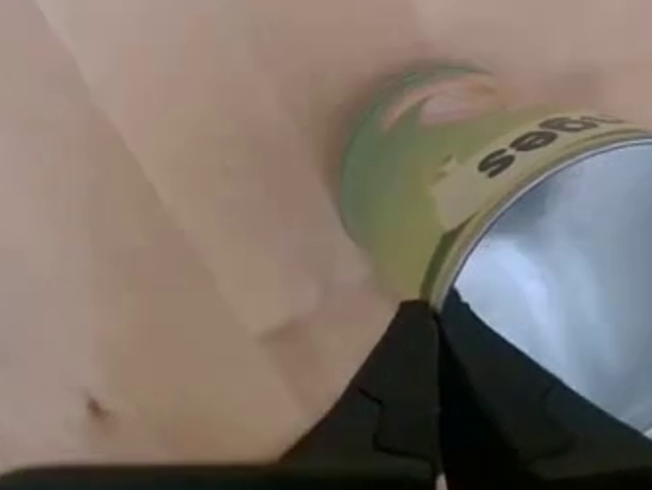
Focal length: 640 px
1. For this photo, is the point at x=67, y=453 or the point at x=40, y=97 closer to the camera?
point at x=40, y=97
2. Distance from camera: which is greater, the point at x=44, y=367 or the point at x=637, y=385?
point at x=44, y=367
3. The point at x=186, y=120: less than 300 mm from camera? Answer yes or no.
yes
4. Tell me how far into the scene the point at x=578, y=2 sits, measured from the camera. In millimeters, please. Leave out the unit.
193
5. Can you estimate how far the point at x=44, y=367 is from the point at x=67, y=453, in millimeters? Leave out the unit.
32
6. Depth to the point at x=71, y=77, please. In millimeters, please. Leave out the unit.
180
